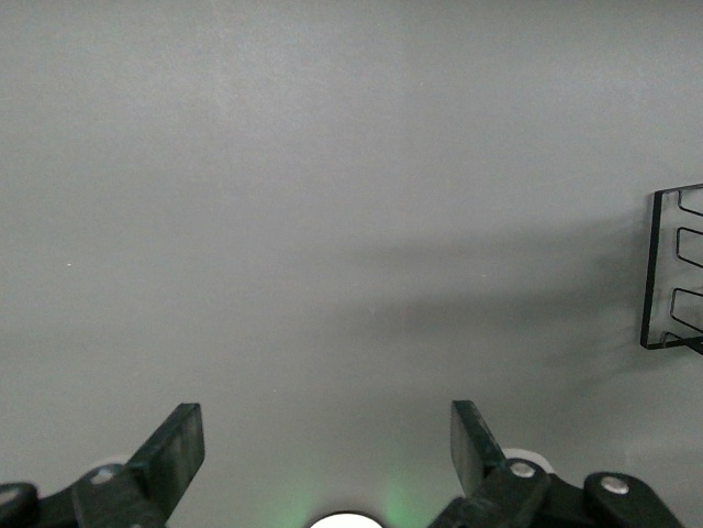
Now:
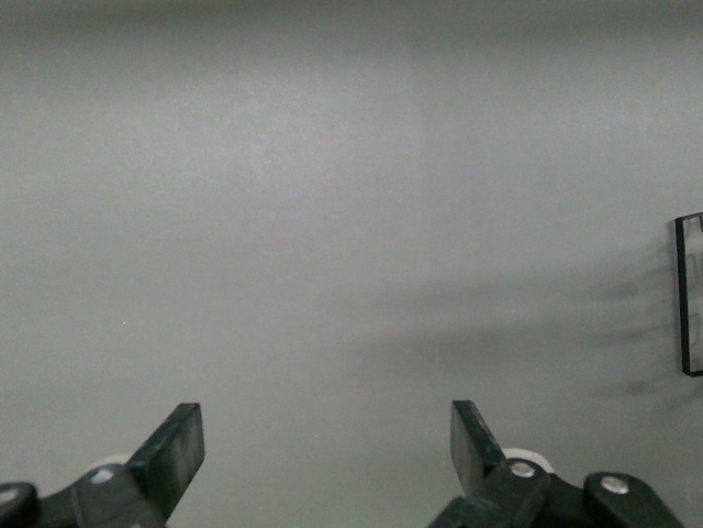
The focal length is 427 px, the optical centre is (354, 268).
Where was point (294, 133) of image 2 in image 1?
[265, 65]
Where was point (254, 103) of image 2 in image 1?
[220, 26]
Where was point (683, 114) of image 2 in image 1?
[679, 81]
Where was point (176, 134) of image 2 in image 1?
[128, 54]
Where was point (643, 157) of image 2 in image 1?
[632, 124]
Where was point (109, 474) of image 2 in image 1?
on the gripper
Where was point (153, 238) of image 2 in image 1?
[101, 172]
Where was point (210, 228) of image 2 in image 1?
[167, 166]
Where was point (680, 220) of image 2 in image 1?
[660, 193]
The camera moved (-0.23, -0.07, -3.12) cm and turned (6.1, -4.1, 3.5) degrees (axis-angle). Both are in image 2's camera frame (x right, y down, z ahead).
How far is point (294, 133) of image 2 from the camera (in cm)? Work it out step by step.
In image 1: (265, 65)
Lens distortion: small
Corrected for the turn = (265, 65) rotated by (-6.1, 4.1, -3.5) degrees = (289, 125)
Parallax in y = 125 - 133 = -8 px, too small to triangulate
Estimated depth: about 54.8 cm
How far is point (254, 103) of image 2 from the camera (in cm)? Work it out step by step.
In image 1: (220, 26)
Lens distortion: small
Corrected for the turn = (220, 26) rotated by (-6.1, 4.1, -3.5) degrees = (247, 94)
Parallax in y = 94 - 103 = -9 px, too small to triangulate
Estimated depth: about 54.2 cm
